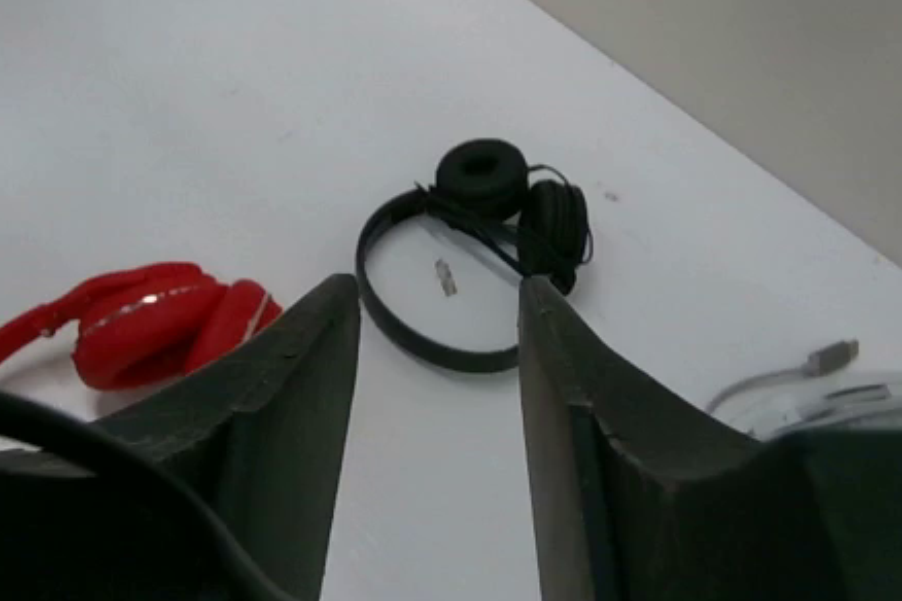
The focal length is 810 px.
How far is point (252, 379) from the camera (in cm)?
9.3
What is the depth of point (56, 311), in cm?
45.7
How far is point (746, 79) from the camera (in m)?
0.687
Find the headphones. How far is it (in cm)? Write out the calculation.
Pixel: (157, 320)
Endpoints: (102, 274), (124, 387)
Size in pixels = √((124 − 102)² + (387 − 274)²) = 115 px
Actual size ≈ 6.5 cm
Depth = focal length × actual size ÷ size in pixels = 810 × 6.5 ÷ 115 = 45.8 cm
